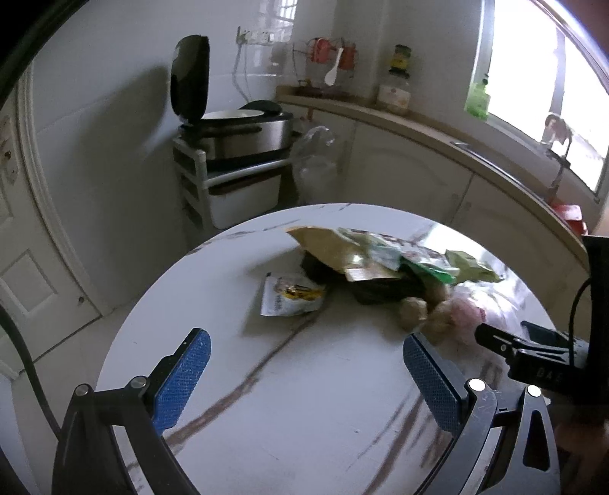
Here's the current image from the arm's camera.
the rice cooker at (236, 133) vs point (298, 438) nearer camera: Point (298, 438)
the round white marble table at (267, 400) range from camera: 0.16 metres
viewer distance to the gold wrapper at (327, 248): 0.22 metres
Euclidean distance the rice cooker at (236, 133) to the gold wrapper at (327, 248): 0.59 metres
3D dist the small white sachet at (289, 295) to the round white marble table at (267, 400): 0.10 metres
the lumps at (415, 308) to point (298, 438) dist: 0.15 metres
point (424, 117) / point (394, 433) distance: 1.32 metres
the lumps at (415, 308) camera depth: 0.21 metres
